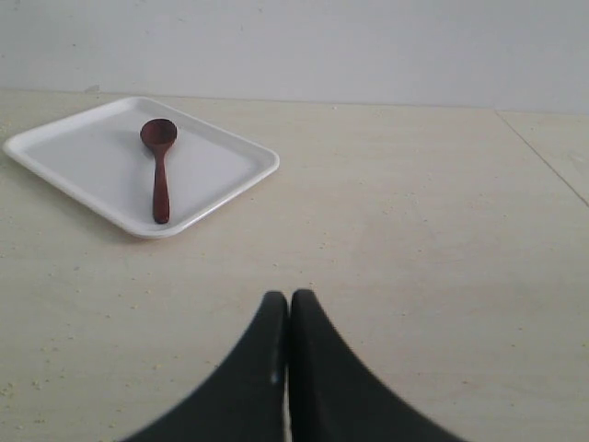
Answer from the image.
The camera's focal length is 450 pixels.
Say how far point (515, 215) is from point (541, 38).
A: 12.5 in
B: 6.5 in
C: 3.4 in
D: 1.7 in
A
distance camera point (293, 251)
A: 15.7 in
B: 7.3 in
A
What's the as-the-crow-flies distance from point (392, 119) to point (180, 227)?
A: 27.9 in
B: 14.6 in
B
what depth is point (180, 227) at
A: 74.5 in
B: 15.8 in
C: 34.3 in
D: 162.1 in
B
Does point (392, 119) or point (273, 271) sit farther from the camera?
A: point (273, 271)
B: point (392, 119)
B
Depth-wise, which is further back, point (515, 215) or point (541, 38)?
A: point (541, 38)
B: point (515, 215)
A
